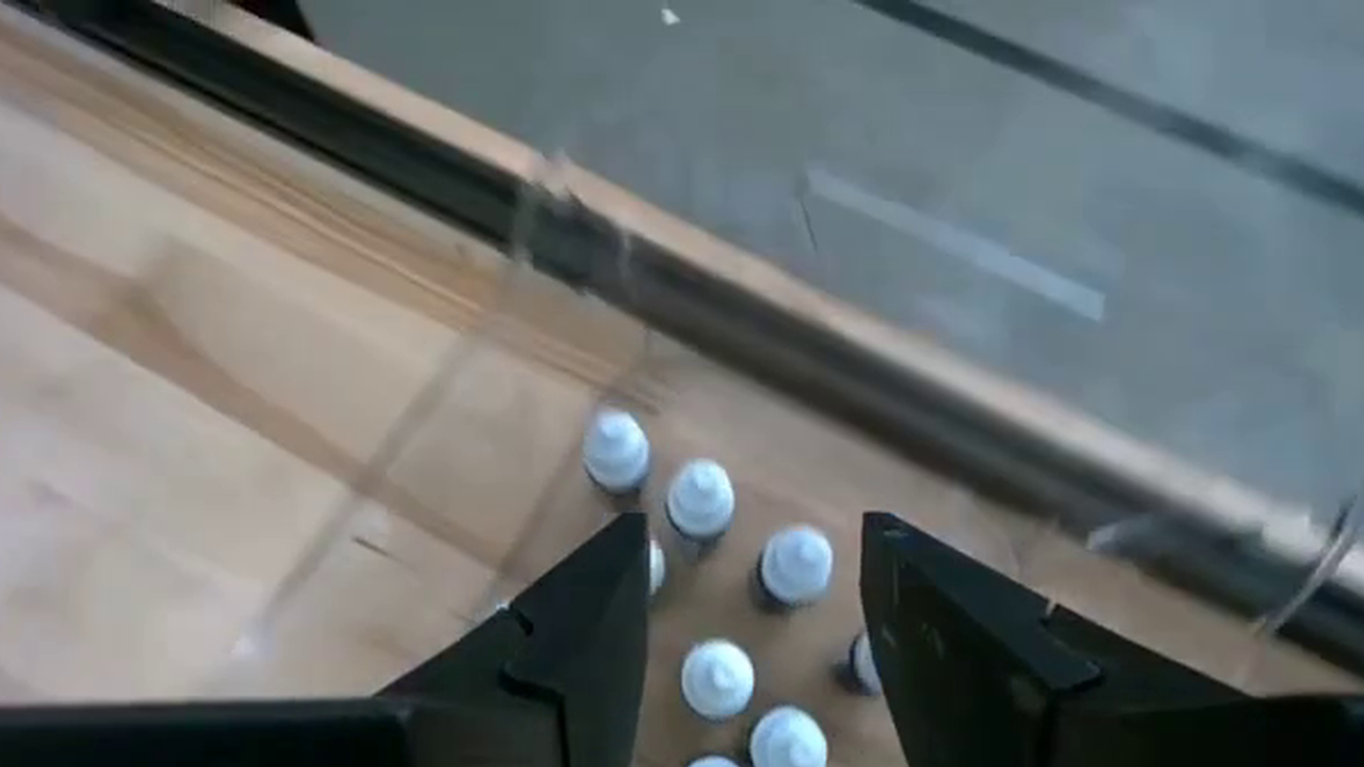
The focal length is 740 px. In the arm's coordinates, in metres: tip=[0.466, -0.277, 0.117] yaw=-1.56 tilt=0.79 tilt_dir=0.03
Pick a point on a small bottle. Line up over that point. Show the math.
Small bottle: at (717, 676)
Spot straight below the gripper: (736, 646)
Offset right in the picture ~ -0.006 m
Offset up in the picture ~ -0.012 m
Picture right, in the arm's axes = (cos(yaw), sin(yaw)) = (cos(-1.56), sin(-1.56)) = (0.011, -1.000)
Picture up, in the arm's axes = (-sin(yaw), cos(yaw)) = (1.000, 0.011)
Move = offset right * picture right + offset up * picture up = -0.006 * (0.011, -1.000) + (-0.012) * (1.000, 0.011) = (-0.012, 0.006) m
Target = tip + move = (0.466, -0.277) + (-0.012, 0.006) = (0.454, -0.271) m
Distance to move = sqrt((-0.012)**2 + 0.006**2) = 0.013 m
Lined up before the move (within 0.02 m)? 0.013 < 0.02, so yes
